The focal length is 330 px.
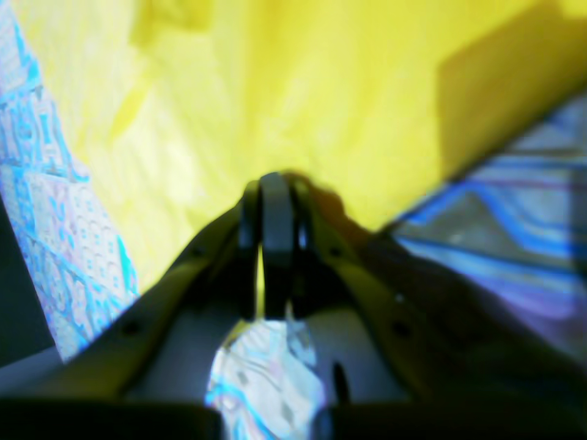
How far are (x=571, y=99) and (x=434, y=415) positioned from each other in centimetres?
6.4

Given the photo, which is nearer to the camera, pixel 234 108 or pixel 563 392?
pixel 563 392

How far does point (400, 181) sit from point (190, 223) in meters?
0.114

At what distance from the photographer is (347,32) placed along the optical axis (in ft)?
0.294

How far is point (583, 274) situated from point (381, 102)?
0.059m

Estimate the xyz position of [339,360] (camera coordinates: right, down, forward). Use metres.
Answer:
(0.011, 0.035, 0.084)

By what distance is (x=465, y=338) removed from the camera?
0.093 m

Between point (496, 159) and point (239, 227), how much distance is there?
6.6cm

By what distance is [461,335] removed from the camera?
9.4 cm

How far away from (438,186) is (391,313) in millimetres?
36

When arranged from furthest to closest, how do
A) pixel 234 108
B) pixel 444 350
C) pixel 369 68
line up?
1. pixel 234 108
2. pixel 369 68
3. pixel 444 350

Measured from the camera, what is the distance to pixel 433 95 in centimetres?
8.1

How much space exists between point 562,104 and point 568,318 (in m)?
0.047

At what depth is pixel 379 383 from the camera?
6.3 centimetres

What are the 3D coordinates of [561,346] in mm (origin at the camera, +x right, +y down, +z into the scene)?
(62, 29, 79)

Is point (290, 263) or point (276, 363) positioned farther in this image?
point (276, 363)

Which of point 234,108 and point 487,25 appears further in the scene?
point 234,108

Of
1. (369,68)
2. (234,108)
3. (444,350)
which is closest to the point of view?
(444,350)

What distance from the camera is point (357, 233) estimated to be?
0.106 meters

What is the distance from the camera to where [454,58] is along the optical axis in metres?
0.076

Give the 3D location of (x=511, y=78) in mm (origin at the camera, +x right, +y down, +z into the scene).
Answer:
(45, -29, 70)

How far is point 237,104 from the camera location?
0.409 ft

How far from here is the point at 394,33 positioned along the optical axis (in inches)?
3.25
